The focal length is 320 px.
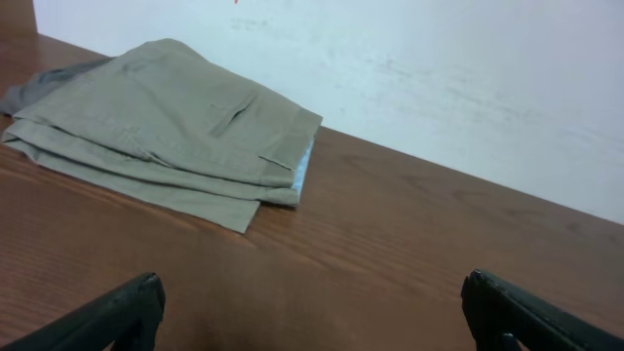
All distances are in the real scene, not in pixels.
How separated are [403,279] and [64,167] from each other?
0.371m

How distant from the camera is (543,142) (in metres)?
0.575

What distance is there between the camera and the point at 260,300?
0.271m

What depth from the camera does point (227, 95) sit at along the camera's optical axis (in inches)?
17.91

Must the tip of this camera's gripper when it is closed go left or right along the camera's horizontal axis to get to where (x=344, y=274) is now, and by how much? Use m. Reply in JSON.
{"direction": "right", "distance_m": 0.032}

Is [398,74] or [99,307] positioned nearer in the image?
[99,307]

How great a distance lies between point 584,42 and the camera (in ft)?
1.588

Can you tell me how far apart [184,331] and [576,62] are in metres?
0.651

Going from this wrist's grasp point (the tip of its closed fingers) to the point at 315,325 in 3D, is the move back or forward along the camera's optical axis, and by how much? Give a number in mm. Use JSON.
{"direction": "forward", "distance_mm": 172}

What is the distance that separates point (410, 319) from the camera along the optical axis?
0.302 metres

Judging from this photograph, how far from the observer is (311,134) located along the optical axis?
461mm

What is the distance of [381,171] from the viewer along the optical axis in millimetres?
529

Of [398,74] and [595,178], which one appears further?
[595,178]

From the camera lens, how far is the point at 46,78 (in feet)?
1.249

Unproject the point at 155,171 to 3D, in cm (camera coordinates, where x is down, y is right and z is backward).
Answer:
(-0.5, -16.7, -33.2)

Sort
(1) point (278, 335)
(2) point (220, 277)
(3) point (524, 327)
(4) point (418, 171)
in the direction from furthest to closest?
1. (4) point (418, 171)
2. (2) point (220, 277)
3. (1) point (278, 335)
4. (3) point (524, 327)

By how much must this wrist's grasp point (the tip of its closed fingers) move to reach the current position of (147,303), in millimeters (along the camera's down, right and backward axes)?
(2, -45, 8)

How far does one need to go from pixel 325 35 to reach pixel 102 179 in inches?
15.05

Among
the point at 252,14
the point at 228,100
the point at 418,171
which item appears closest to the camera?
the point at 228,100

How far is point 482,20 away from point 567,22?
125 mm

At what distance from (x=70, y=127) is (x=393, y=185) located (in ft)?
1.369

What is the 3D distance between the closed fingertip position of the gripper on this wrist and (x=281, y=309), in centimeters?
19.4

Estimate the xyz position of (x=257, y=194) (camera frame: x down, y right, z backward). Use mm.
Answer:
(21, -63, -357)

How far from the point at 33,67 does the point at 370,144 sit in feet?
1.803

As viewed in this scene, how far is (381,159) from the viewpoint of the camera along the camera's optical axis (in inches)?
22.18

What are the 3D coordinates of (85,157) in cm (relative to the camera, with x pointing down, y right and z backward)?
(-1.9, -22.8, -31.2)

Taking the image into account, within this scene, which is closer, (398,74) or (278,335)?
(278,335)
